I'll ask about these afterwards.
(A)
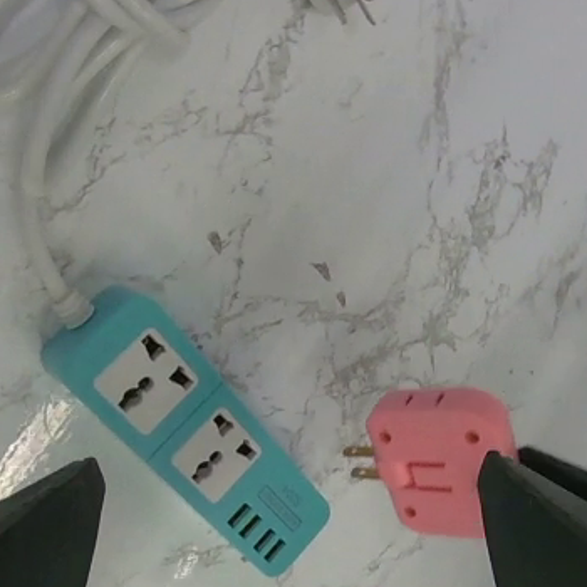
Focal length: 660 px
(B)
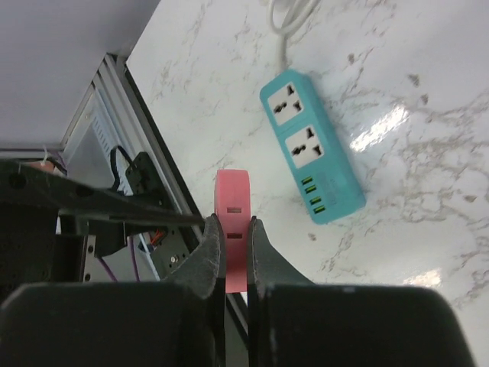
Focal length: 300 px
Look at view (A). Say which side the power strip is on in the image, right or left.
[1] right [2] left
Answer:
[2]
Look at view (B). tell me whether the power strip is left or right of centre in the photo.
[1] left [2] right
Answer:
[2]
